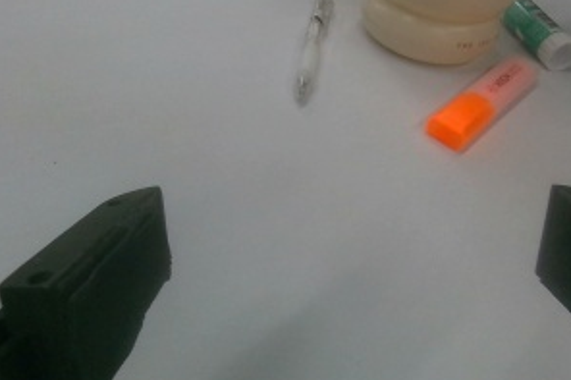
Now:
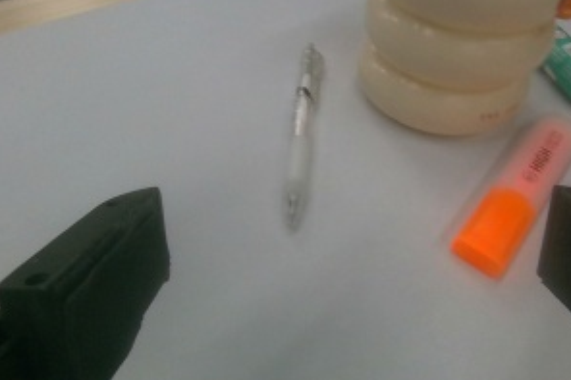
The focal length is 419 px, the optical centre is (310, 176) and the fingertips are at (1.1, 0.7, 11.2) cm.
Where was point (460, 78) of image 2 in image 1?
[443, 7]
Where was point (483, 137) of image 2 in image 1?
[460, 69]
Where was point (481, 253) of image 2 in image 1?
[447, 126]
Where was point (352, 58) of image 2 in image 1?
[357, 3]
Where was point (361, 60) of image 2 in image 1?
[366, 3]
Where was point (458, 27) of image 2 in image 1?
out of view
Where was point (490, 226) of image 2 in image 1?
[457, 111]
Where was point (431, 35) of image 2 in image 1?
out of view
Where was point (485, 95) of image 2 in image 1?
[463, 27]
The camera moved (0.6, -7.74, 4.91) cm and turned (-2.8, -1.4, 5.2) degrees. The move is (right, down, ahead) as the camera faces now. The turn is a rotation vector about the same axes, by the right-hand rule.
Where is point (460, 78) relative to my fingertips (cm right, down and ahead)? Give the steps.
In image 1: (443, 7)
Lens distortion: small
Without the rotation = (443, 7) rotated by (2.8, 1.4, -5.2) degrees = (440, -31)
Disparity in y = -31 − 78 = -109 px
Pixels from centre = -31 − 176 = -207 px
Depth = (focal length × move down − pixels from centre × move ahead) / disparity = (419 × (-7.74) − (-207) × 4.91) / (-109) = (-3243.06 − (-1016.37)) / (-109) = -2226.69 / (-109) = 20.4 cm
Right of the camera = (x − centre x) × depth / focal length = (460 − 310) × 20.4 / 419 = 7.3 cm
Down from the camera = (y − centre y) × depth / focal length = (78 − 176) × 20.4 / 419 = -4.8 cm
From the fingertips = (right, down, depth) − fingertips = (7.3, -4.8, 20.4) − (1.1, 0.7, 11.2) = (6.2, -5.5, 9.2) cm
Between the fingers? no
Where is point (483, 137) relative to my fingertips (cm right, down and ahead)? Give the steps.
In image 1: (460, 69)
Lens distortion: small
Without the rotation = (460, 69) rotated by (2.8, 1.4, -5.2) degrees = (462, 32)
Disparity in y = 32 − 137 = -105 px
Pixels from centre = 32 − 176 = -144 px
Depth = (focal length × move down − pixels from centre × move ahead) / disparity = (419 × (-7.74) − (-144) × 4.91) / (-105) = (-3243.06 − (-707.04)) / (-105) = -2536.02 / (-105) = 24.2 cm
Right of the camera = (x − centre x) × depth / focal length = (483 − 310) × 24.2 / 419 = 10.0 cm
Down from the camera = (y − centre y) × depth / focal length = (137 − 176) × 24.2 / 419 = -2.3 cm
From the fingertips = (right, down, depth) − fingertips = (10.0, -2.3, 24.2) − (1.1, 0.7, 11.2) = (8.9, -3.0, 13.0) cm
Between the fingers? no
